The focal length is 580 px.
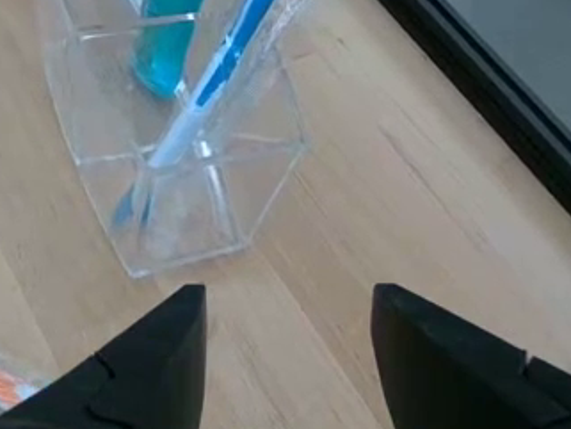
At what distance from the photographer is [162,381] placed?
6.8 cm

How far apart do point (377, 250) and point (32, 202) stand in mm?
150

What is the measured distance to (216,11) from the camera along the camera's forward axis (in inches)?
12.13

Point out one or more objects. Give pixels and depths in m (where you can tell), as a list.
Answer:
- blue toothbrush (239,38): 0.195 m
- clear plastic cup (176,152)
- blue toothpaste tube (176,0): 0.221 m

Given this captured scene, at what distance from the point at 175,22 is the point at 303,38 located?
4.07 inches

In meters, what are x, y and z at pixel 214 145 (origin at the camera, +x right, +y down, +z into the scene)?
(-0.033, -0.032, 0.262)

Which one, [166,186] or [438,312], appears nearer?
[438,312]

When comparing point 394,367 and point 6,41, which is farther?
point 6,41

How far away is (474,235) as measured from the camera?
0.931 feet

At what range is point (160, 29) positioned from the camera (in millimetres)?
235

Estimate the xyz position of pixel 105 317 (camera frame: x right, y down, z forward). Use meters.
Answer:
(-0.068, 0.039, 0.213)

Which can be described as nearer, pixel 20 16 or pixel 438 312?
pixel 438 312

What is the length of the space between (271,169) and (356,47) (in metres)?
0.103

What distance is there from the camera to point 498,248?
0.284 meters

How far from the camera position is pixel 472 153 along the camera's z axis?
30.9 cm

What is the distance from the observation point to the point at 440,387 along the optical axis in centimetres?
8.1

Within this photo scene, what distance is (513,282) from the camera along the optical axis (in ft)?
0.908

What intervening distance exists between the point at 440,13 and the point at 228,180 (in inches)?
6.57
